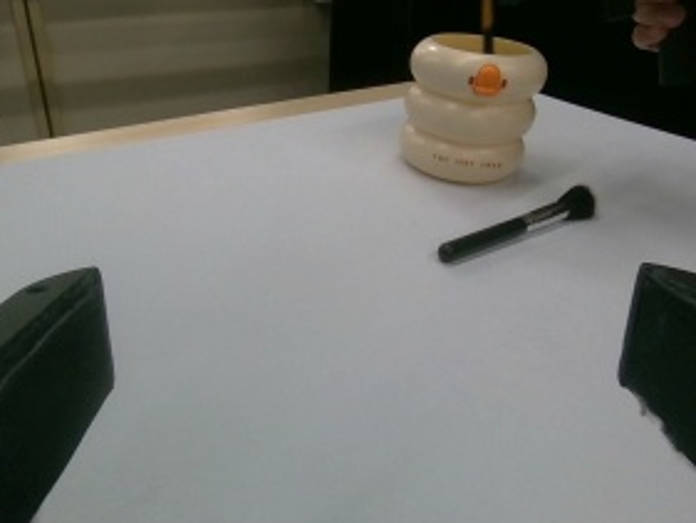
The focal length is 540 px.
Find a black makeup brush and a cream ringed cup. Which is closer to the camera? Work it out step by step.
Black makeup brush: pixel (516, 221), depth: about 35.4 cm
Cream ringed cup: pixel (474, 107), depth: about 39.2 cm
Depths: 35.4 < 39.2
Closer to the camera: black makeup brush
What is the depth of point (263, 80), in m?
1.798
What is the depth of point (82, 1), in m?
1.365
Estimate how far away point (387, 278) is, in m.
0.309
